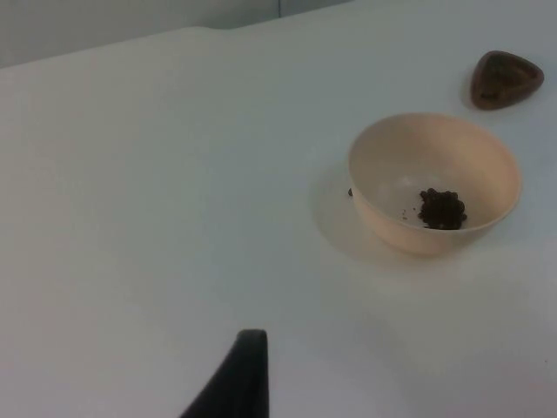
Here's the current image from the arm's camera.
farther from camera: pixel (65, 144) or pixel (319, 275)?
pixel (65, 144)
If I'm looking through this camera, how far away is pixel (392, 353)? Measure in inches.
16.7 in
i need the depth for pixel (479, 286)
Measure in inches.
18.3 in
the depth at pixel (56, 246)? Measure in inches.
19.4 in
Give me the range from the camera to pixel (97, 361). Measure in inches.
16.5 in
Give me the range from the camera to pixel (352, 16). Measure in inches.
29.7 in
